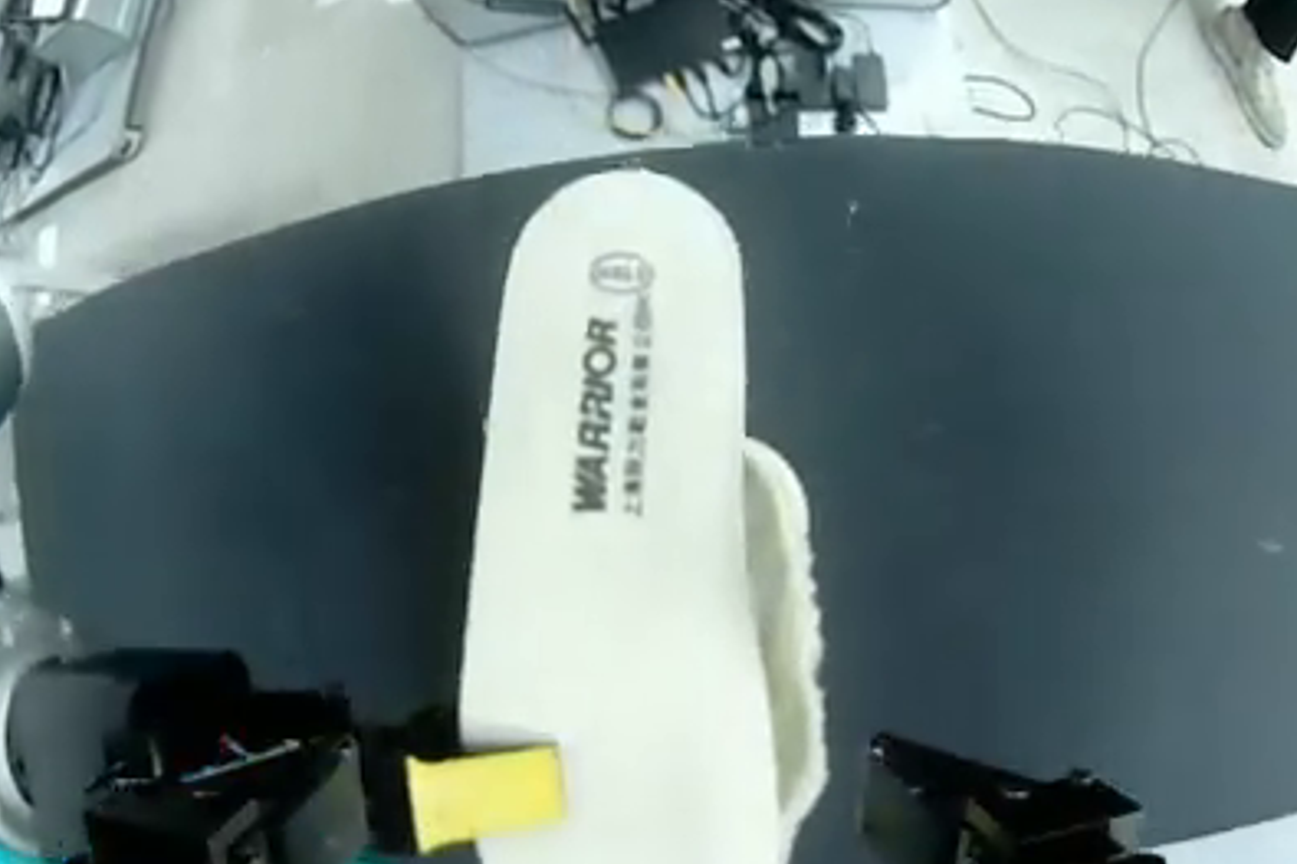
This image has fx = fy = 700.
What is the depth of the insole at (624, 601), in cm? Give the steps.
Actual span ≈ 7.2 cm
Endpoints: (470, 614), (751, 592)
Span in the image = √((751 - 470)² + (614 - 592)²) = 282 px
Distance = focal length × actual span / span in the image = 700 × 7.2 / 282 = 17.9 cm
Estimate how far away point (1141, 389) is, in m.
0.266
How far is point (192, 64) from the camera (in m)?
1.196
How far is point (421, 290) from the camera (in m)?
0.346
